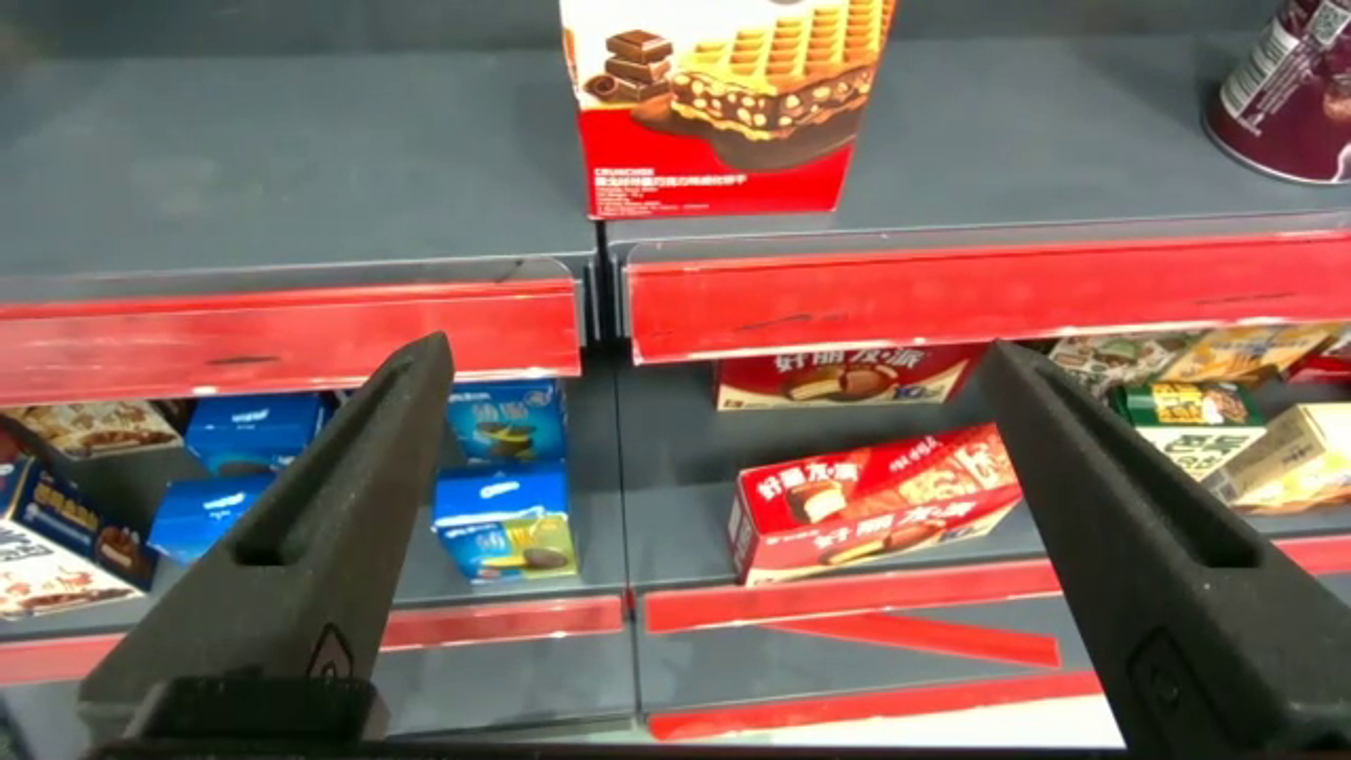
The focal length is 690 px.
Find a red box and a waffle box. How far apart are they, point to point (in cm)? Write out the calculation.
Red box: at (874, 376), depth ~ 65.2 cm
Waffle box: at (725, 85), depth ~ 21.6 cm
Gap across the image ~ 19.7 cm
Depth gap = 65.2 - 21.6 = 43.6 cm
Distance = sqrt(gap across the image**2 + depth gap**2) = sqrt(19.7**2 + 43.6**2) = 47.8 cm
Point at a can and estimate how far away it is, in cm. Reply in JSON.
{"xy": [1278, 108], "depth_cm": 27.0}
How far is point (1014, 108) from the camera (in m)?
0.305
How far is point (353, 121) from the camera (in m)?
0.311
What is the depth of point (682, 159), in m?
0.238
